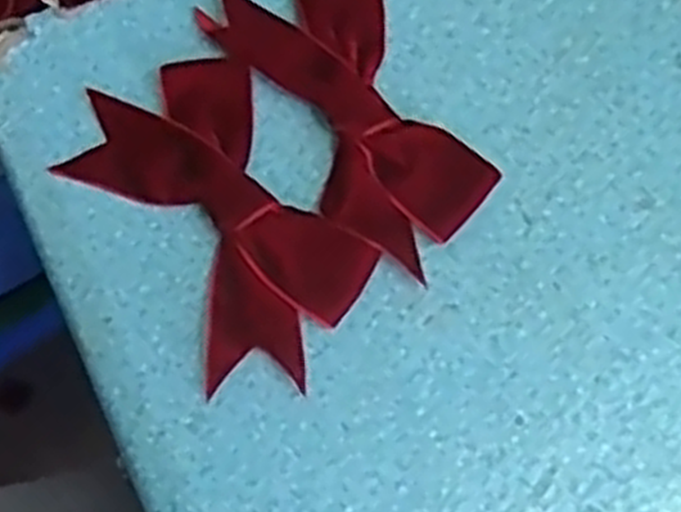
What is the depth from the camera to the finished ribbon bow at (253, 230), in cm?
41.2
